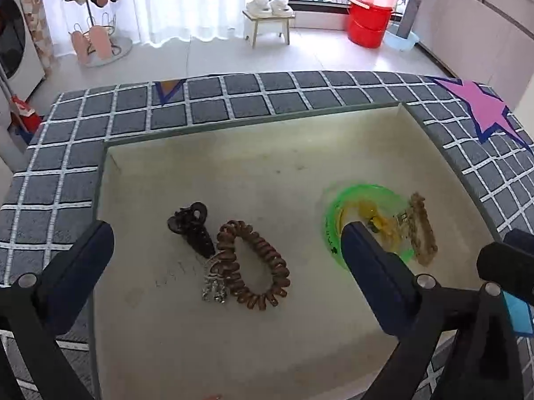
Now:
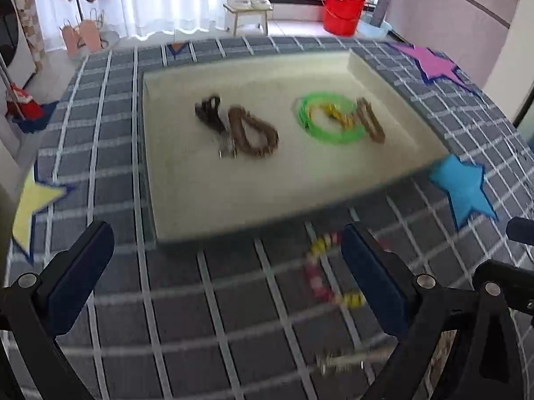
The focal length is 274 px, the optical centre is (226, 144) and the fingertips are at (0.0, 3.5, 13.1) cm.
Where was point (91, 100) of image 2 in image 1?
[51, 169]
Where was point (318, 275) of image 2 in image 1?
out of view
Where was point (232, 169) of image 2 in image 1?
[218, 322]
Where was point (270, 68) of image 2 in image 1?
[291, 135]
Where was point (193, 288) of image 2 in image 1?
out of view
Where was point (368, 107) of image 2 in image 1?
[421, 205]
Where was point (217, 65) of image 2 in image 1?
[215, 132]
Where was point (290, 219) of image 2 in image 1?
out of view
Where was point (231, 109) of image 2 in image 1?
[223, 229]
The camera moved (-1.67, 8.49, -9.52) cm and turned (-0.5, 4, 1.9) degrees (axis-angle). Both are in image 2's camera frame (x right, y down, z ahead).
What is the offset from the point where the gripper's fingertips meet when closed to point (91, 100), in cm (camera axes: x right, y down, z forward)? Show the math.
Match in image 1: (51, 169)
Lens distortion: too large to triangulate
Depth by eye ≈ 31.2 cm
Right of the camera ≈ -17.0 cm
Down from the camera ≈ -5.6 cm
From the fingertips = (right, down, depth) - fingertips = (-17.0, -5.6, 31.2) - (0.0, 3.5, 13.1) = (-17.0, -9.1, 18.1) cm
Between the fingers? no
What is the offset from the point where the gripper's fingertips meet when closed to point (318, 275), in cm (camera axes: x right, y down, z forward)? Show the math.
Match in image 1: out of view, so can't triangulate
Depth by eye ≈ 17.3 cm
Right of the camera ≈ 6.6 cm
Down from the camera ≈ 9.4 cm
From the fingertips = (right, down, depth) - fingertips = (6.6, 9.4, 17.3) - (0.0, 3.5, 13.1) = (6.6, 5.9, 4.2) cm
Between the fingers? no
